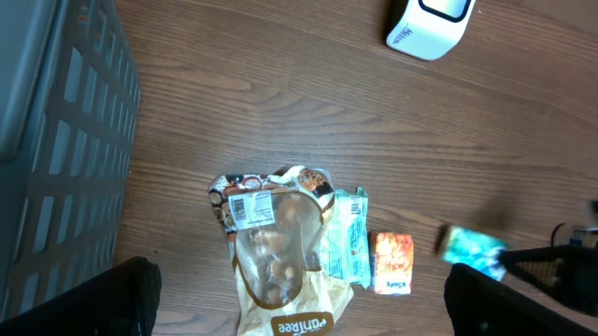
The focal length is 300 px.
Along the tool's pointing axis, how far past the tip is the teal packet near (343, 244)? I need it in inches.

About 8.9 in along the axis.

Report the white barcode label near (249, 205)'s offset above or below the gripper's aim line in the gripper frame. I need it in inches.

It's 4.5 in down in the gripper's frame.

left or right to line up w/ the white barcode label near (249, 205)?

From what I can see, left.

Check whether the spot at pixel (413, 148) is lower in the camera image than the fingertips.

No.

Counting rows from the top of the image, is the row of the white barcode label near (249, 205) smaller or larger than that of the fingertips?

The row number is smaller for the white barcode label near (249, 205).

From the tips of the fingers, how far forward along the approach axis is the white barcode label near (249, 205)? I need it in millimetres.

Estimated 215 mm.

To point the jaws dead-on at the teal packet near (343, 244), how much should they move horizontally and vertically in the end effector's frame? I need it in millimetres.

Move the gripper 53 mm right and 176 mm down.

